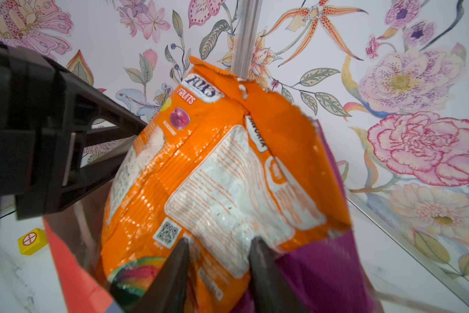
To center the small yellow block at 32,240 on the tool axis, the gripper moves 0.33 meters to the left and 0.19 meters down.
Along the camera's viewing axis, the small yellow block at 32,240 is 0.31 meters out.
